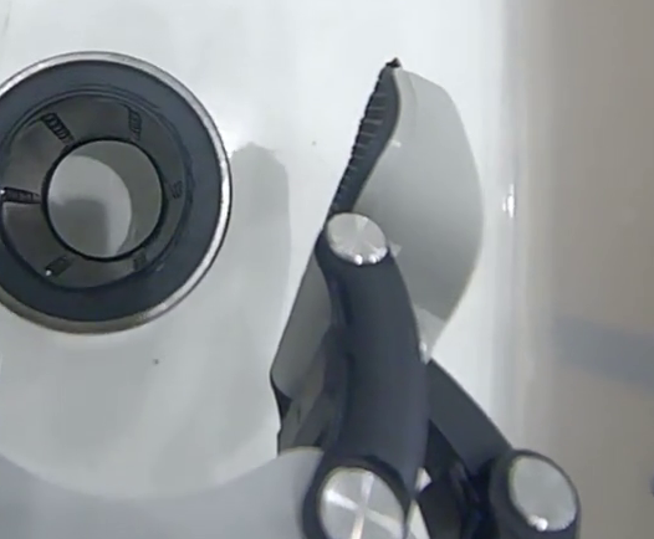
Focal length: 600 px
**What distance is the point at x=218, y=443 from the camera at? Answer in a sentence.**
The distance between the lens and the point at x=218, y=443 is 18.4 centimetres.

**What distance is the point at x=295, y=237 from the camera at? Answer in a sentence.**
The distance between the lens and the point at x=295, y=237 is 18.5 centimetres.

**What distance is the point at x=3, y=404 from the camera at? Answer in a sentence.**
The distance between the lens and the point at x=3, y=404 is 16.4 centimetres.

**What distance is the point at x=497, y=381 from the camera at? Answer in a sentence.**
The distance between the lens and the point at x=497, y=381 is 20.7 centimetres.

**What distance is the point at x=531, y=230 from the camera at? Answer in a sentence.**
The distance between the lens and the point at x=531, y=230 is 20.1 centimetres.

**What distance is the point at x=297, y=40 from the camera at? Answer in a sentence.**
The distance between the lens and the point at x=297, y=40 is 18.0 centimetres.

